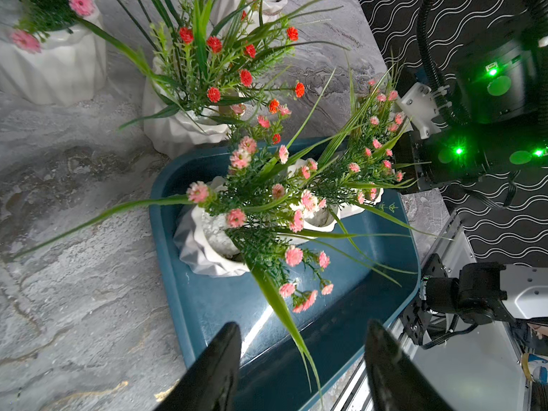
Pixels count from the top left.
How far am I from the potted gypsophila at (61, 46), measured at the fingertips?
The fingertips are 24.9 centimeters from the potted gypsophila at (61, 46).
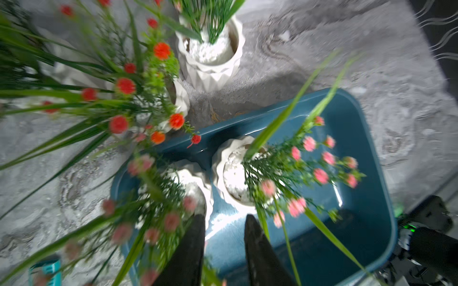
How far am I from the potted gypsophila at (209, 56), measured at the fingertips?
The fingertips are 19.1 centimeters from the potted gypsophila at (209, 56).
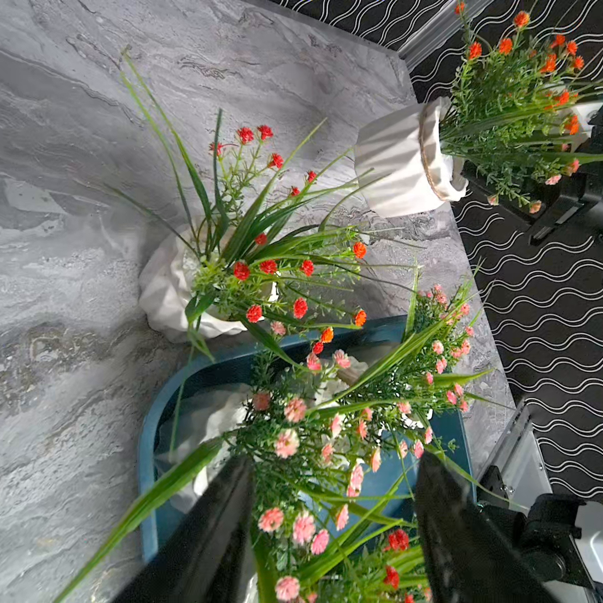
How far am I from the white ribbed pot at (415, 179), measured at the fingertips?
The fingertips are 26.9 centimeters from the white ribbed pot at (415, 179).
